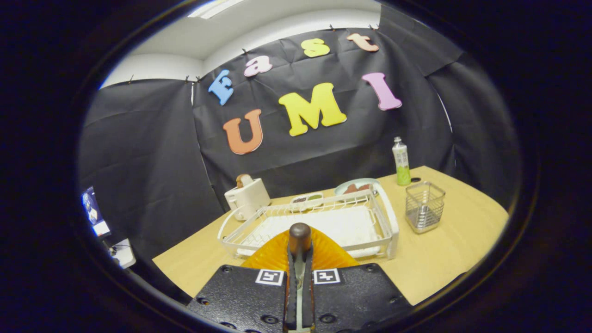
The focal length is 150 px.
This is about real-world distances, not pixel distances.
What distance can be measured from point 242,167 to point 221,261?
0.78 metres

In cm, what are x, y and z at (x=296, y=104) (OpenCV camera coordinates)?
(-2.2, -45.9, 83.9)

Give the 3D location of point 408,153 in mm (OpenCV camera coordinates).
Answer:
(647, -113, 718)

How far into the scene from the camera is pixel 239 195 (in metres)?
0.58

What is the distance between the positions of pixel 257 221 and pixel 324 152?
21.82 inches

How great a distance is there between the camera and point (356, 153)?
800 mm

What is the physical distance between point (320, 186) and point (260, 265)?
822mm

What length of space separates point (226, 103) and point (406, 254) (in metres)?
1.30

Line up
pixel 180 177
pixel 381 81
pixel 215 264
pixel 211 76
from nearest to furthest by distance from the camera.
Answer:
pixel 215 264 → pixel 381 81 → pixel 180 177 → pixel 211 76

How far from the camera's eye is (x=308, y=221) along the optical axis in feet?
1.43

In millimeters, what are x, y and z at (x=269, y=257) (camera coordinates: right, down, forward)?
(-22, 72, 86)

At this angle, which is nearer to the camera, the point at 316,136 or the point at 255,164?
the point at 316,136

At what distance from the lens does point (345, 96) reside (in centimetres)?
76.6

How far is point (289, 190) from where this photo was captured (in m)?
0.94

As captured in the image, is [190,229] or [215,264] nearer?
[215,264]

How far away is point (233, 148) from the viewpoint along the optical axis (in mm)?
961

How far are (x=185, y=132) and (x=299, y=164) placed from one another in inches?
36.43

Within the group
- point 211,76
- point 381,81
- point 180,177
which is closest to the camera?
point 381,81

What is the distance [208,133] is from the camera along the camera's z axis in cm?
94.8

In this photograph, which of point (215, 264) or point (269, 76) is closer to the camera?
point (215, 264)

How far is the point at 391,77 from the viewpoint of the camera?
63.8 centimetres

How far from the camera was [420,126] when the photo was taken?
65.7 centimetres

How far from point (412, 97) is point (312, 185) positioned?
3.102 feet
